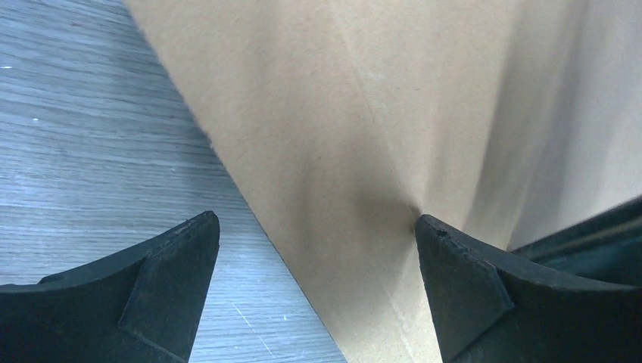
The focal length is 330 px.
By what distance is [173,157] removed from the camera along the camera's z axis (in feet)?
0.536

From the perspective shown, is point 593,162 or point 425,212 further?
point 593,162

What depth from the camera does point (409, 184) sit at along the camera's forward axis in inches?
5.59

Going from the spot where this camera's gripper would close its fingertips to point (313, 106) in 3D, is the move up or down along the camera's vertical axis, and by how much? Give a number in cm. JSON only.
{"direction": "up", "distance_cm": 4.7}

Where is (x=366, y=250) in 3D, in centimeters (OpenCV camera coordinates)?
(1.9, 2.9, 14.0)

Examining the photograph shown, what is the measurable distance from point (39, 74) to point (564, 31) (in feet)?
0.814

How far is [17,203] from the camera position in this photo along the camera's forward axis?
0.472 ft

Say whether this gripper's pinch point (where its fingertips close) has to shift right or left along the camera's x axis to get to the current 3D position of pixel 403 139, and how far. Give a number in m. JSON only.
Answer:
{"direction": "right", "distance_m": 0.037}

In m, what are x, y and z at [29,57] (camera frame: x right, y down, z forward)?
(-0.122, -0.053, 0.136)

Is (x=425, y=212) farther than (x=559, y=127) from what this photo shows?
No

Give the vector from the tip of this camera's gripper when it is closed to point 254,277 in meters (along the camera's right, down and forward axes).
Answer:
(-0.036, 0.037, 0.042)

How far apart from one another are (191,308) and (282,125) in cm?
7.4

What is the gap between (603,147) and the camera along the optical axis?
20.0 cm

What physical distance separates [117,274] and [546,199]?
208mm

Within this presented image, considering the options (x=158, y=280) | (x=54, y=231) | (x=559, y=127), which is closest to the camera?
(x=158, y=280)

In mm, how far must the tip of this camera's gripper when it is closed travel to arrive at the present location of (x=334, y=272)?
24

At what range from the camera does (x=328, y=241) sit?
0.134 meters

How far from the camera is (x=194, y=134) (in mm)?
165

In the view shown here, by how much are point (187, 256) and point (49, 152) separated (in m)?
0.090

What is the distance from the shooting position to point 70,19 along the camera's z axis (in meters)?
0.138

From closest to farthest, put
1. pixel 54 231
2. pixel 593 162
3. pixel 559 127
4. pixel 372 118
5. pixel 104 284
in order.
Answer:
pixel 104 284
pixel 372 118
pixel 54 231
pixel 559 127
pixel 593 162

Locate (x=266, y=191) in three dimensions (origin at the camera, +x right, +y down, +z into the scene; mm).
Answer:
(-20, 3, 122)

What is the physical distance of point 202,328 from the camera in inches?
7.32

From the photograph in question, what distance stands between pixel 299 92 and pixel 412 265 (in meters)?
0.091

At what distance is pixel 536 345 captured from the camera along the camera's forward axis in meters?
0.066

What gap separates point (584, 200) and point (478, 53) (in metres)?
0.131

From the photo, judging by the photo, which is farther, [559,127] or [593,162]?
[593,162]
